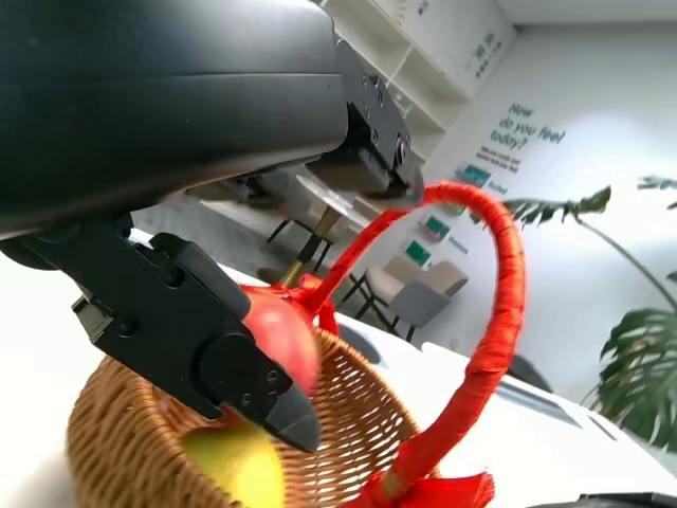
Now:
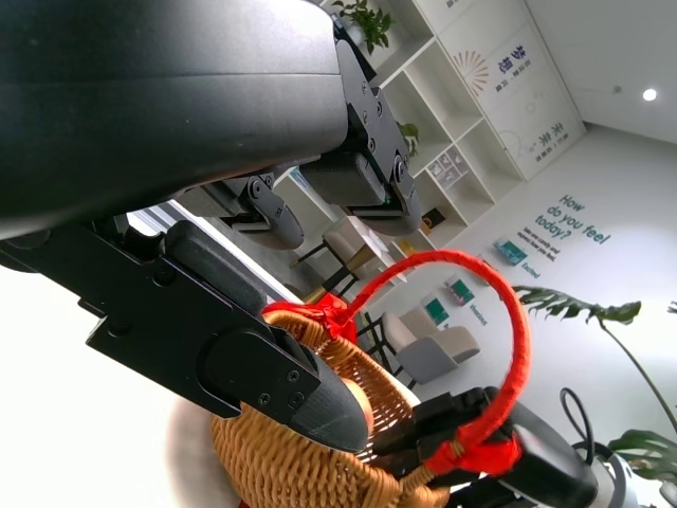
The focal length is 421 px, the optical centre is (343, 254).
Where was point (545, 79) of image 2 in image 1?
out of view
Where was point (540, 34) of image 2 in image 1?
out of view
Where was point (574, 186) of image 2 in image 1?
[519, 93]
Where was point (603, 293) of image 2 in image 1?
[571, 190]
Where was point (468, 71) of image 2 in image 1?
[386, 2]
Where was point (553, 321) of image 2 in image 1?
[530, 229]
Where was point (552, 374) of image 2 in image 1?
[545, 277]
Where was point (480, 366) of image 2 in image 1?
[472, 293]
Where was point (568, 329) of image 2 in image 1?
[545, 234]
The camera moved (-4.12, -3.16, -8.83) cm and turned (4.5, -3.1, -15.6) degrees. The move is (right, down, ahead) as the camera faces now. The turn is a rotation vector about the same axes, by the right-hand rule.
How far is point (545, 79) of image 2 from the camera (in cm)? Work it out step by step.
Match in image 1: out of view, so can't triangulate
Estimated depth ≈ 367.5 cm
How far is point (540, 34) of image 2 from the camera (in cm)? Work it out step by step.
Match in image 1: out of view, so can't triangulate
Estimated depth ≈ 351.5 cm
